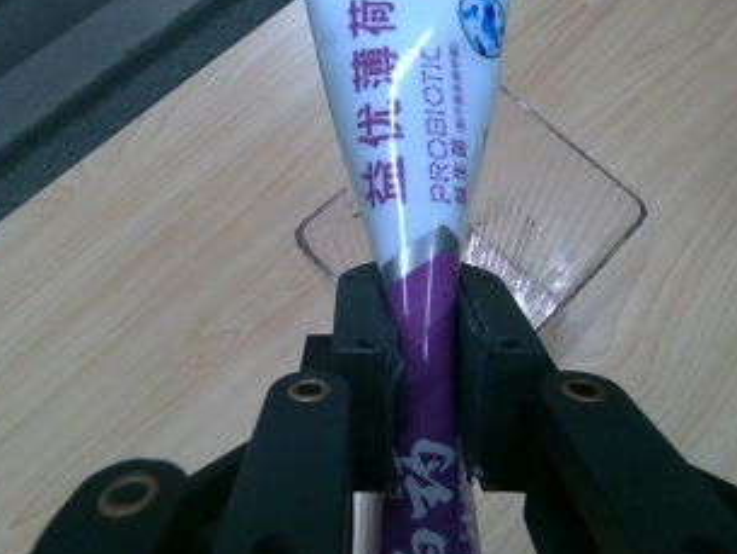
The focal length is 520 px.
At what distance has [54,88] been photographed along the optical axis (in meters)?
1.211

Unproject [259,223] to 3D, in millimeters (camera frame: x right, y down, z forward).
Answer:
(-70, -34, 337)

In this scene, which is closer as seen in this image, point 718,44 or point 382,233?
point 382,233

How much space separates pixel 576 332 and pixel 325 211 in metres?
0.168

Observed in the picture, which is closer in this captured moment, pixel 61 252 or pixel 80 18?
pixel 61 252

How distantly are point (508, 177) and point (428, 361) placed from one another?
0.619 feet

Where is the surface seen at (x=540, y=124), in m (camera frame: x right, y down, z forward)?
(0.071, -0.063, 0.218)

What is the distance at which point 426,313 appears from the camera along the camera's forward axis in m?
0.091

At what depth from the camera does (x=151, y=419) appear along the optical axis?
0.291m

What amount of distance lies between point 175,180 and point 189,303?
9.4 cm

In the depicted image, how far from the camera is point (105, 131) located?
45.89 inches

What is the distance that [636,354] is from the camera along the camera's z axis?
0.284 m

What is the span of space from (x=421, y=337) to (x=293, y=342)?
0.220 metres

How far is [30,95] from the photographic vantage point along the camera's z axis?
120.9 cm

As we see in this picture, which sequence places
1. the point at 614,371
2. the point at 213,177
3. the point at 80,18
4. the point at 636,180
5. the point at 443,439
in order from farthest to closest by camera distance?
the point at 80,18 → the point at 213,177 → the point at 636,180 → the point at 614,371 → the point at 443,439

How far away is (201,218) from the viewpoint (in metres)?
0.342

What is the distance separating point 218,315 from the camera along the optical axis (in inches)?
12.33

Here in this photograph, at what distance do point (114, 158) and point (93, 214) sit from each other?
46 mm

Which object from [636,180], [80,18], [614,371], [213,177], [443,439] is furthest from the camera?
[80,18]

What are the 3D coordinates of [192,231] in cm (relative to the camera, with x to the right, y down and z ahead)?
(-11.5, -3.0, 33.9)

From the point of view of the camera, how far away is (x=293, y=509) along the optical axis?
0.052 meters

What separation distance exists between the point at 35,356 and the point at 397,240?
30.8cm

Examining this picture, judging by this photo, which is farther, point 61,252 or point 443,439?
point 61,252
